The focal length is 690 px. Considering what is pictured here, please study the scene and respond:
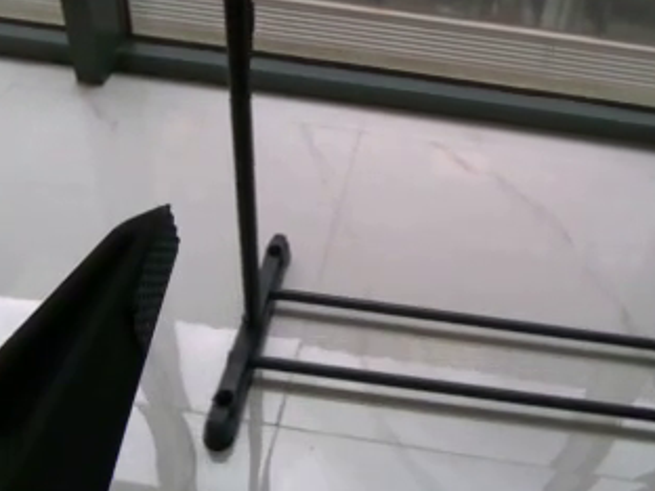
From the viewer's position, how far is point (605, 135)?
4.769 ft

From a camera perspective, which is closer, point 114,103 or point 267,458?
point 267,458

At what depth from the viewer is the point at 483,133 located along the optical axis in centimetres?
143.5

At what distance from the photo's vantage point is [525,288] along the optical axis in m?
1.109

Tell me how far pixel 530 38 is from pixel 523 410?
91.5cm

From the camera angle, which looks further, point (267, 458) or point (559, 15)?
point (559, 15)

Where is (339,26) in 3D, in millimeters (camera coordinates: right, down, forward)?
(26, -497, 1552)

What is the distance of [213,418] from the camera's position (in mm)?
882

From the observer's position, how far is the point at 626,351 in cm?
102.2

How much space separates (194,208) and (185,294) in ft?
0.679

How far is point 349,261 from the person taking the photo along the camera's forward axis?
1142mm

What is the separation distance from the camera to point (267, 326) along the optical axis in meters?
1.036

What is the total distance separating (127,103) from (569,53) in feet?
3.203

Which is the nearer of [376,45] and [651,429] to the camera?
[651,429]

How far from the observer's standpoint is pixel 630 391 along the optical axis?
968 millimetres

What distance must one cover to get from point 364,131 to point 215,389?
683mm

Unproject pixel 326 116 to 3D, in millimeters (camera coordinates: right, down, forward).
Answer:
(-2, -272, 1451)

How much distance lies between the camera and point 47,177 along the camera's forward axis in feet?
4.098

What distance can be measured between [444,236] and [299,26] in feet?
2.182

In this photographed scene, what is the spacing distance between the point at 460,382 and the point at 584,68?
90.9 cm

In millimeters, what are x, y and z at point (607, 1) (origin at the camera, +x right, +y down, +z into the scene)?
(605, -529, 1432)
